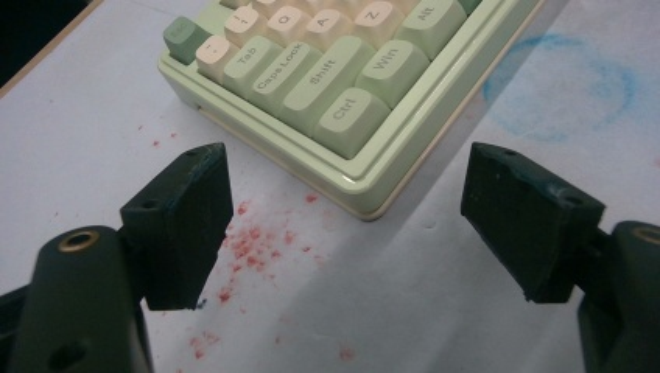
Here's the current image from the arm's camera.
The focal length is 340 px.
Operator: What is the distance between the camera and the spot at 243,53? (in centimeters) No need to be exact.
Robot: About 14 centimeters.
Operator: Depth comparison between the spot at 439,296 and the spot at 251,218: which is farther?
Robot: The spot at 251,218.
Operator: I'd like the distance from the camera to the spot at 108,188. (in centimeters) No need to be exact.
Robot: I'd estimate 19 centimeters.
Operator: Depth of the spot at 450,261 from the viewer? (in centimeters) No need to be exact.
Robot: It's about 11 centimeters away.
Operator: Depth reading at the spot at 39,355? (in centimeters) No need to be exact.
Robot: About 5 centimeters.
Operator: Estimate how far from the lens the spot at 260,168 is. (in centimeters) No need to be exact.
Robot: Approximately 15 centimeters.
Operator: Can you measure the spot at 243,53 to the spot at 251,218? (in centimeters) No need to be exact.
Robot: ~7 centimeters
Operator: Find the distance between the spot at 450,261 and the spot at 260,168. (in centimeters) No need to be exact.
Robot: approx 9 centimeters
